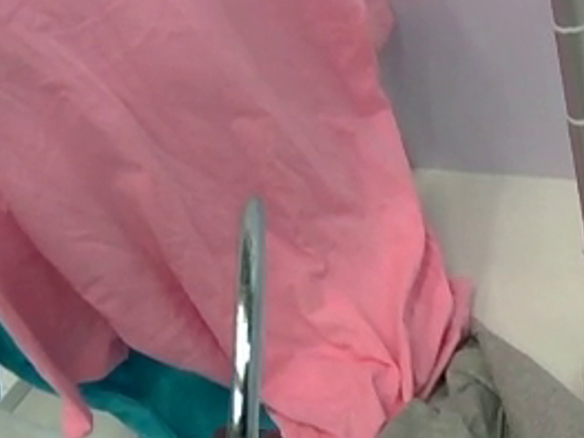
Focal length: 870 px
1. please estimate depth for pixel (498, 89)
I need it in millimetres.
805 millimetres
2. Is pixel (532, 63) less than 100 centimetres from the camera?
yes
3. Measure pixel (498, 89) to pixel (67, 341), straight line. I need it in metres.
0.444 metres
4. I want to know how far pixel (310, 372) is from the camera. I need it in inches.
26.2 inches
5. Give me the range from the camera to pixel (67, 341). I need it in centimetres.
61.4 centimetres
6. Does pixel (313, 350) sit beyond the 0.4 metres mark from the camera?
yes
